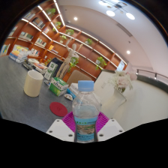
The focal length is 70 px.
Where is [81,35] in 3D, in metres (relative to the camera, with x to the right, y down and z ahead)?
(-0.123, -1.944, 2.123)

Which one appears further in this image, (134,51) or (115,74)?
(134,51)

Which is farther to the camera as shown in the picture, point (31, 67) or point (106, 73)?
point (106, 73)

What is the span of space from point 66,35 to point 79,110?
2.83m

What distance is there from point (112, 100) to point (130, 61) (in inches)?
108.54

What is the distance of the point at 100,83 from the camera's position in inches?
43.54

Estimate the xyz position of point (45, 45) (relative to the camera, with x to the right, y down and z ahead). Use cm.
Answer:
(-155.7, -152.5, 191.3)

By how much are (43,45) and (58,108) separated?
8.723 feet

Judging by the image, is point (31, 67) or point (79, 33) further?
point (79, 33)

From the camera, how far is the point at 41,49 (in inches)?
76.58

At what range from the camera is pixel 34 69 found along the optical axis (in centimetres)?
37.5

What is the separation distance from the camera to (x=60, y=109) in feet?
0.86

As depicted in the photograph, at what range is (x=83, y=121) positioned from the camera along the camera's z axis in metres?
0.10

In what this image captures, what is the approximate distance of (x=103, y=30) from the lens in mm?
1537

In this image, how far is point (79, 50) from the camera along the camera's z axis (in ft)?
7.49

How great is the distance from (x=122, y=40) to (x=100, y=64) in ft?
4.15

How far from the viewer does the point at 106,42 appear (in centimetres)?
209.9
